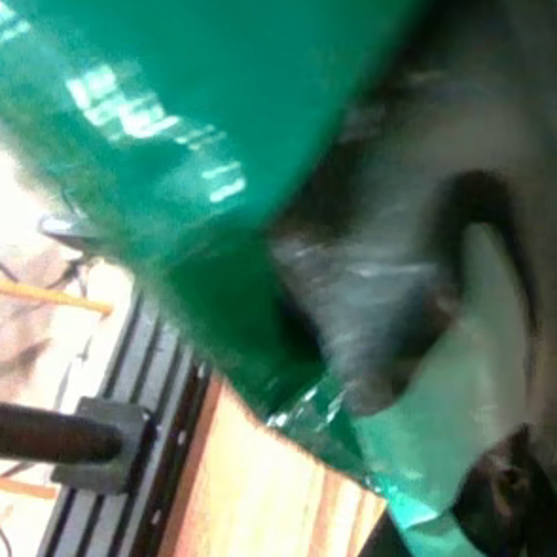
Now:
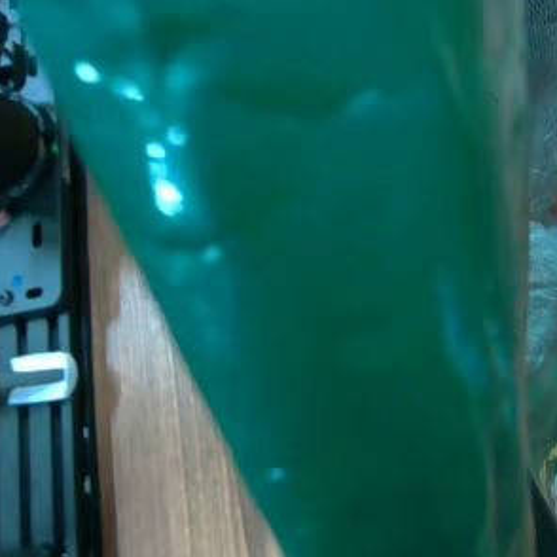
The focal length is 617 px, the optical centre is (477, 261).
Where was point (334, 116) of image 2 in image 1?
moved
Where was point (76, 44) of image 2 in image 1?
moved
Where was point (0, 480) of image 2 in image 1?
[135, 336]
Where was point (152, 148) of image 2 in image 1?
moved
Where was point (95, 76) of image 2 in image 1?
moved
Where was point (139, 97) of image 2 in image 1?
moved
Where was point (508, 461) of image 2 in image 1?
on the gripper
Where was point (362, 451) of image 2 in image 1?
moved
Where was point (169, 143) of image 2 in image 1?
moved
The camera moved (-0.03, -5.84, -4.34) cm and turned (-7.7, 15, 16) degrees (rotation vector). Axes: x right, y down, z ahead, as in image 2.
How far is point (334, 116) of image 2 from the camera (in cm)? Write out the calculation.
Match in image 1: it moved, so can't triangulate
Depth ≈ 4.8 cm
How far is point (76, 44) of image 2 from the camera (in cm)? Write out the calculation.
Match in image 1: it moved, so can't triangulate
Depth ≈ 4.2 cm
